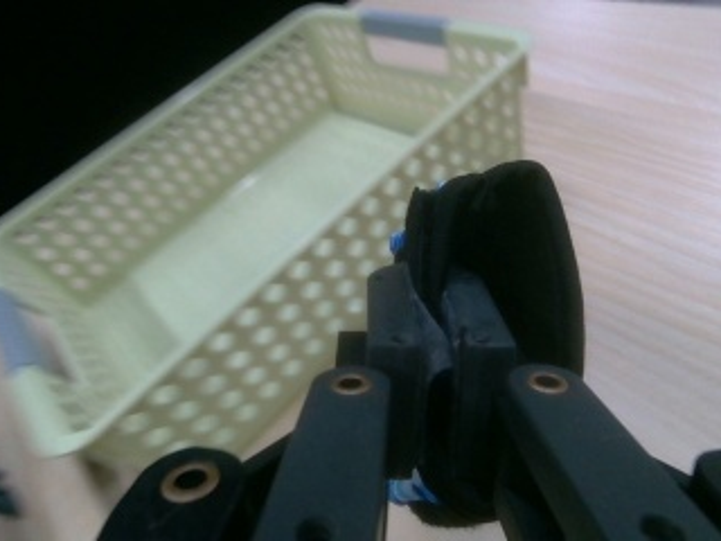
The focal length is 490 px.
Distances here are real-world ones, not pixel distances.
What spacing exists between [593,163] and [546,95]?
0.083 m

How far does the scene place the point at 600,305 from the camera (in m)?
0.235

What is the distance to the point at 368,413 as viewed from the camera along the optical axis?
0.065 m

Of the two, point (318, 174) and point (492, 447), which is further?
point (318, 174)

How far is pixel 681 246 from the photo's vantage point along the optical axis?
240mm

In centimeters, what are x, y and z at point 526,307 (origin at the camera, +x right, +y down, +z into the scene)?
(3.4, 0.8, 9.9)

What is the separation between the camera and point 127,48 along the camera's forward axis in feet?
2.035

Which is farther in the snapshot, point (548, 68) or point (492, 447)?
point (548, 68)

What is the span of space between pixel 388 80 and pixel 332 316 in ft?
0.667

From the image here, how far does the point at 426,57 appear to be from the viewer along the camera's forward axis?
0.415 metres

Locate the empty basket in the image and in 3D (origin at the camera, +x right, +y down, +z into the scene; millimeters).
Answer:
(269, 305), at (-39, 15, 211)

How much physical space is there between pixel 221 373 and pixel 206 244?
0.586 feet

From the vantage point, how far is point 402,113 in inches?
14.61

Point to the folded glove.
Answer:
(528, 237)

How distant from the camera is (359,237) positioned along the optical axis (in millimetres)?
232

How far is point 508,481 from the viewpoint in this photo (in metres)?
0.071

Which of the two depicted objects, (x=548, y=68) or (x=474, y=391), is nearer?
(x=474, y=391)

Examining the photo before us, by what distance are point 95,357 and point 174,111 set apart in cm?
17.7

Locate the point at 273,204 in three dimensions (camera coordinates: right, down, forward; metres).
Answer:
(-0.065, -0.050, 0.374)
